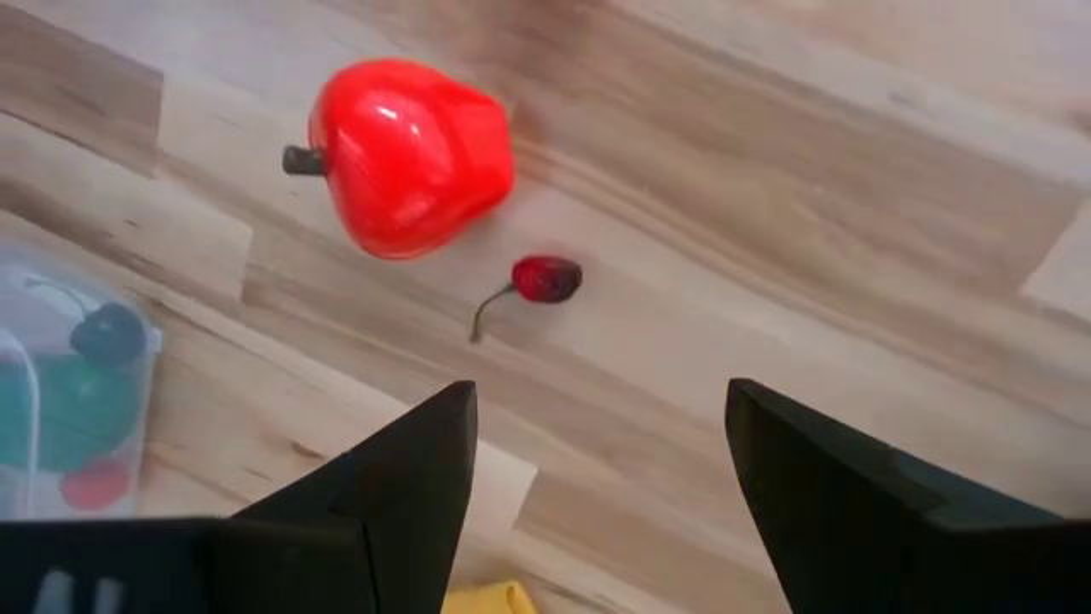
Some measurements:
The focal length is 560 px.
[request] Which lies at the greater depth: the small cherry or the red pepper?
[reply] the small cherry
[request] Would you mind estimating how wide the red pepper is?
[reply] around 2.1 in
